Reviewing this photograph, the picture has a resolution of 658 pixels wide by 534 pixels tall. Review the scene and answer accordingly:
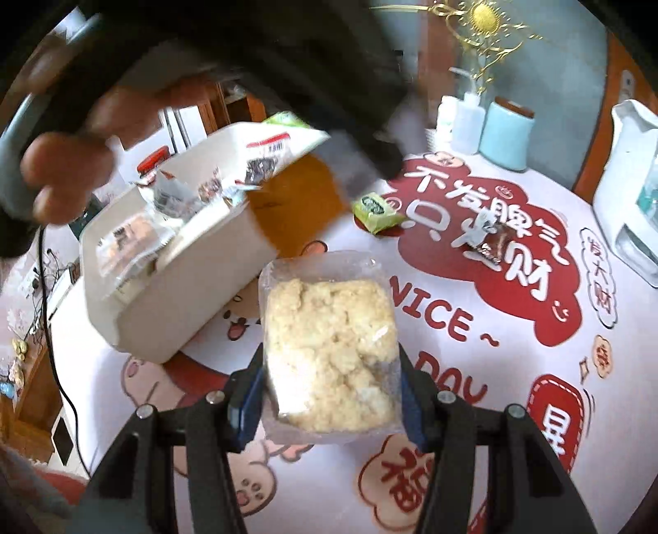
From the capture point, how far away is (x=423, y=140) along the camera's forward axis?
142 mm

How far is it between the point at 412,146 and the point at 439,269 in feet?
0.465

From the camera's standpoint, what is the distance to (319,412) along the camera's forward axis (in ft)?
0.286

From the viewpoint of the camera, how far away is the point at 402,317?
21.5 centimetres

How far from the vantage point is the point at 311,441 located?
0.327 feet

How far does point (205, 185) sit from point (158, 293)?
0.242 m

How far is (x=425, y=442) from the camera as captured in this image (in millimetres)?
62

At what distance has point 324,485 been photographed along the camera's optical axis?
0.138 metres

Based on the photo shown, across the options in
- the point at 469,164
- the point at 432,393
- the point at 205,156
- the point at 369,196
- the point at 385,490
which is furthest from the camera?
the point at 469,164

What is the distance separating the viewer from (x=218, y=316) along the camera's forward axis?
231 mm

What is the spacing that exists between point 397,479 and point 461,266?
0.213m

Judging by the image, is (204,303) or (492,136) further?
(492,136)

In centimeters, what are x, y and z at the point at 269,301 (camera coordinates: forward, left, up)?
(11.3, 2.8, -0.9)

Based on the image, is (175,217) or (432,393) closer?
(432,393)

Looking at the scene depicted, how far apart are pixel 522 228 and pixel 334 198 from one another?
1.028 feet

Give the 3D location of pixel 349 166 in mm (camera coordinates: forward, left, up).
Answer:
(115, -10, 57)

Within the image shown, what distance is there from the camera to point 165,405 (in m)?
0.177

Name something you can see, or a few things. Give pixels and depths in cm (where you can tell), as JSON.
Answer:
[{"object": "small green packet", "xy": [376, 210], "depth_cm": 27.9}, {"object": "white storage box", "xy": [198, 284], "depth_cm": 19.0}, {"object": "light blue canister", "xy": [508, 134], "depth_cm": 31.6}, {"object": "white water dispenser", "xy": [625, 185]}]
